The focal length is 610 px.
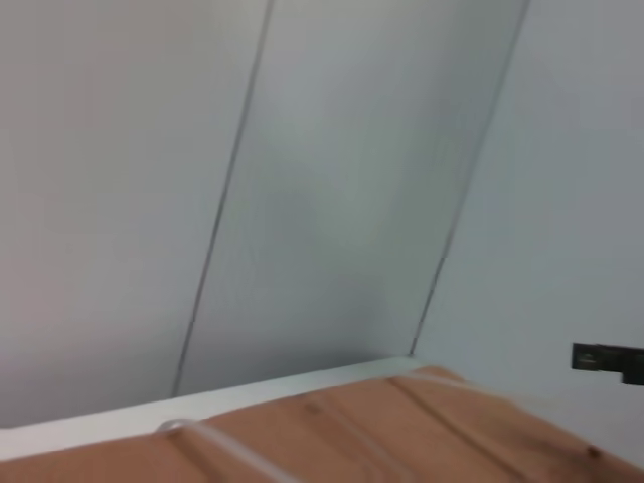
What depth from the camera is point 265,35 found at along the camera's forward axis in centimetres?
66.5

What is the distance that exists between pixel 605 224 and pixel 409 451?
1.782 feet

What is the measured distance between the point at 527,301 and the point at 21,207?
25.67 inches

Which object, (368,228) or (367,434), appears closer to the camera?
(367,434)

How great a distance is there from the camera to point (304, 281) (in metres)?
0.814

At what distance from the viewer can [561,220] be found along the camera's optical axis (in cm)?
83.3

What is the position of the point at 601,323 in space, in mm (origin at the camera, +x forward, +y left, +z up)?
(800, -369, -103)

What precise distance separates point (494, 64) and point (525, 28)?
0.061 metres

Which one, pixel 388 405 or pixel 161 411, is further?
pixel 161 411

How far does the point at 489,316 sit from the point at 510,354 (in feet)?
0.201

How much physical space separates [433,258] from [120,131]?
53.5 cm

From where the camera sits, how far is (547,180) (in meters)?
0.845

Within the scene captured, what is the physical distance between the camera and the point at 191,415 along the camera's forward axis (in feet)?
2.178

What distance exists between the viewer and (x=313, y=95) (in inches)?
28.46

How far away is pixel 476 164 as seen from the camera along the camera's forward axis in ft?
3.009

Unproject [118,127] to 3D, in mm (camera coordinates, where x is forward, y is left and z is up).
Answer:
(587, 187, 111)

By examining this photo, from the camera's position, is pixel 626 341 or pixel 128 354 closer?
pixel 128 354

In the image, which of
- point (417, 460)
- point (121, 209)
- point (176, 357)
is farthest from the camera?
point (176, 357)

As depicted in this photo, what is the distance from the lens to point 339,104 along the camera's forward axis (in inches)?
29.49

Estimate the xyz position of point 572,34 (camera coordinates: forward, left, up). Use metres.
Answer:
(0.820, -0.340, 0.278)

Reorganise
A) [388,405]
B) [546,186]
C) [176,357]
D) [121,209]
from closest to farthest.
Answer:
[388,405] → [121,209] → [176,357] → [546,186]

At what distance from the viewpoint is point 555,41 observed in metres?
0.834

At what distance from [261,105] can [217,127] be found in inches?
2.50
